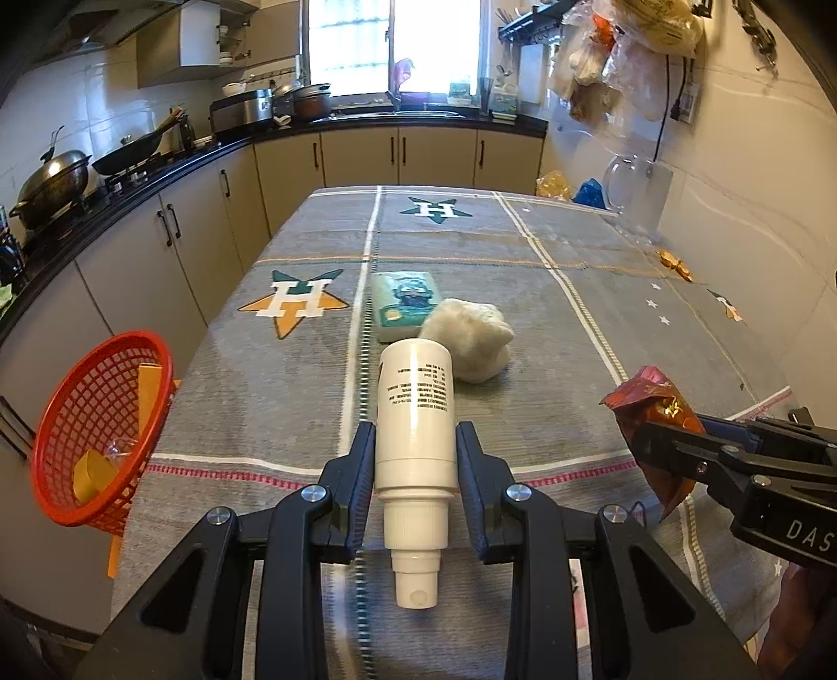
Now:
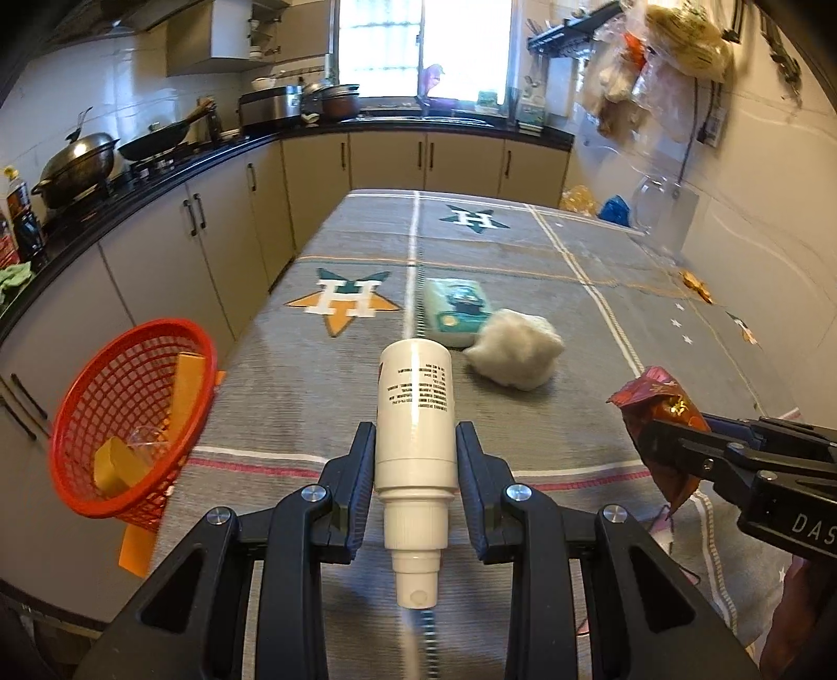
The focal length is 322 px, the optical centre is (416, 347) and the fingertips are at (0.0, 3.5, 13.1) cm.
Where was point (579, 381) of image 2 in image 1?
[539, 370]
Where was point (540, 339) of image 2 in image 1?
[481, 328]
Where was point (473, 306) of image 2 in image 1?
[421, 298]
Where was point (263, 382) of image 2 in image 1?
[212, 387]
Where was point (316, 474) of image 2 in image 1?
[256, 477]
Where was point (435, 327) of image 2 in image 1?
[378, 322]
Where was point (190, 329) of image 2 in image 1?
[152, 340]
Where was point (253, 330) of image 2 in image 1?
[207, 337]
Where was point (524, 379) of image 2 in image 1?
[468, 372]
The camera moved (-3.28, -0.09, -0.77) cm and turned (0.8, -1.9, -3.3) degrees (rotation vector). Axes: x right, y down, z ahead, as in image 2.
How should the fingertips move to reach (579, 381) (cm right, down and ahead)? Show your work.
Same point in image 1: (539, 370)
Lens distortion: too large to triangulate
Depth by eye ~ 23.4 cm
Right of the camera ~ 13.1 cm
Down from the camera ~ 2.7 cm
From the fingertips = (right, down, depth) - fingertips = (13.1, 2.7, 23.4) - (0.0, 3.5, 13.1) = (13.1, -0.8, 10.3) cm
If I closed now, would that point be between the fingertips? no
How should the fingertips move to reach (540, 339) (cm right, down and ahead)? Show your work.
Same point in image 1: (481, 328)
Lens distortion: too large to triangulate
Depth by eye ~ 19.0 cm
Right of the camera ~ 7.7 cm
Down from the camera ~ -0.5 cm
From the fingertips = (right, down, depth) - fingertips = (7.7, -0.5, 19.0) - (0.0, 3.5, 13.1) = (7.7, -4.0, 5.9) cm
If I closed now, would that point be between the fingertips? no
